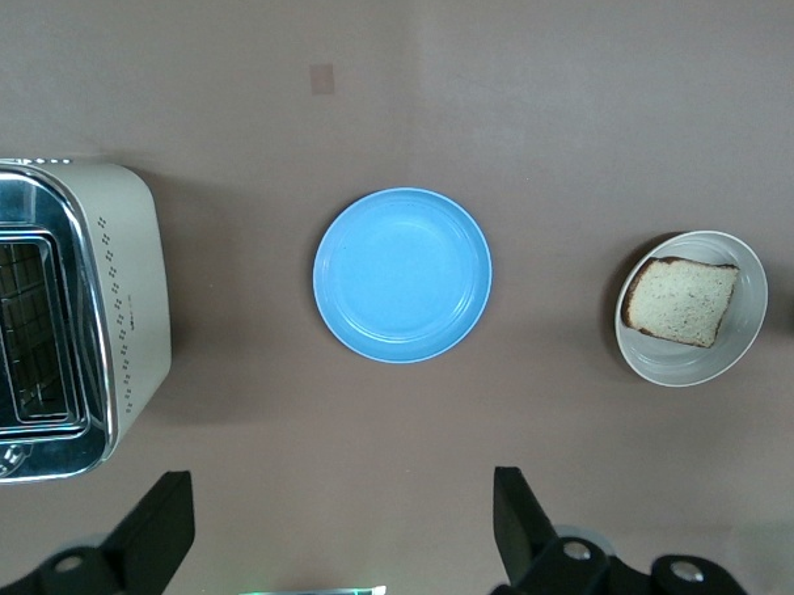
whats the distance to the blue plate at (402, 268) from the gripper fingers
Report lengths in millimetres.

421 millimetres

The gripper should point straight at the toaster at (64, 326). How far must it move in each in-plane direction? Report lengths in millimetres.

226 millimetres left; 13 millimetres up

